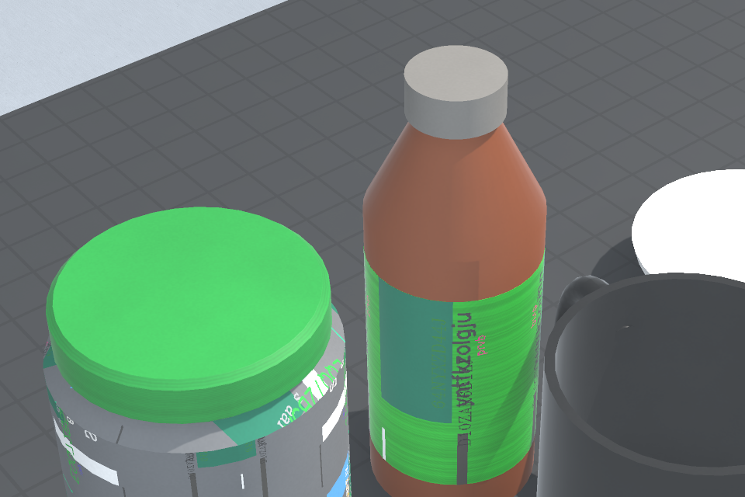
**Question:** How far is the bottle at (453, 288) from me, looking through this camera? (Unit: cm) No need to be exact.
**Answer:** 51

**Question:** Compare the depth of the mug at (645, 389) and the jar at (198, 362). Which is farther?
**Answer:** mug

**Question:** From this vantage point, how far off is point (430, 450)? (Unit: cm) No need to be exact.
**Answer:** 55

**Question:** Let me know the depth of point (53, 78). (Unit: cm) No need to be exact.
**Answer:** 232

